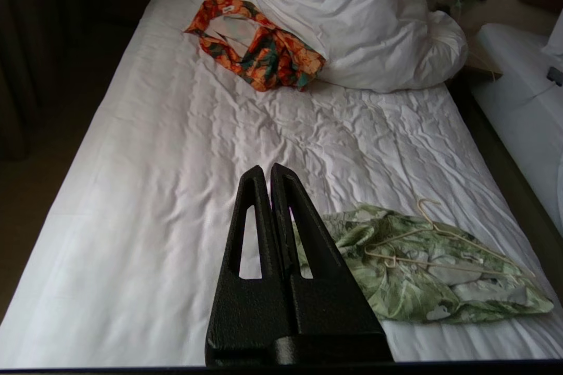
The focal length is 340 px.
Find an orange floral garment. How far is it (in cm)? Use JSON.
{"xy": [280, 61], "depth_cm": 101.6}
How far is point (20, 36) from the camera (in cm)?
130.5
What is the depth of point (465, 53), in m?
1.287
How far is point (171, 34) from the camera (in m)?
1.108
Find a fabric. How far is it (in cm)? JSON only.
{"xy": [416, 292], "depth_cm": 65.0}
